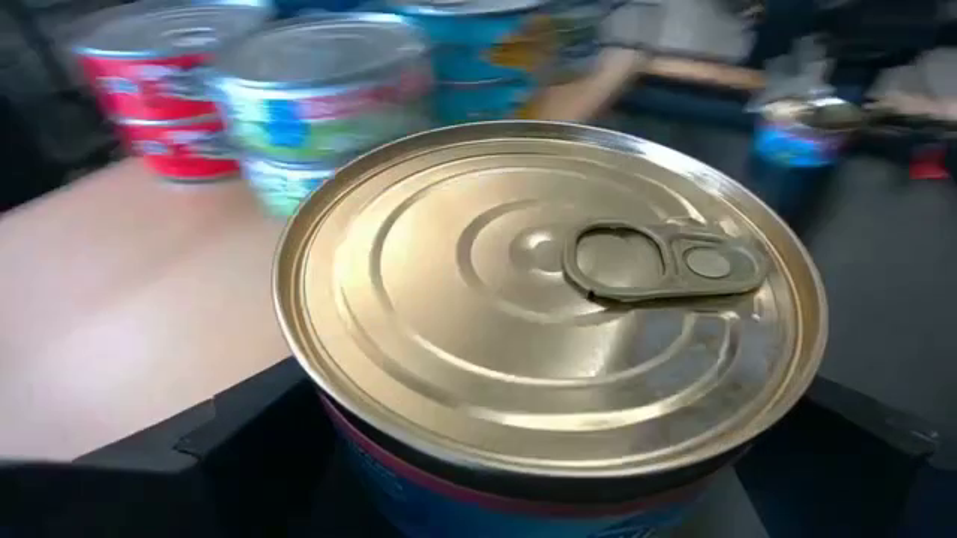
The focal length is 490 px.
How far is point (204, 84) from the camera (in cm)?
19.6
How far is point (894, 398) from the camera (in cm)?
29.7
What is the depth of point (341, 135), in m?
0.158
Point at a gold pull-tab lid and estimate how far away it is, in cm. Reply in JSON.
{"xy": [712, 266], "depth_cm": 7.8}
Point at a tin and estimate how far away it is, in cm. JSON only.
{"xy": [181, 147], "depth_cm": 21.6}
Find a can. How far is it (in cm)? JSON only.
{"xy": [554, 305], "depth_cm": 7.5}
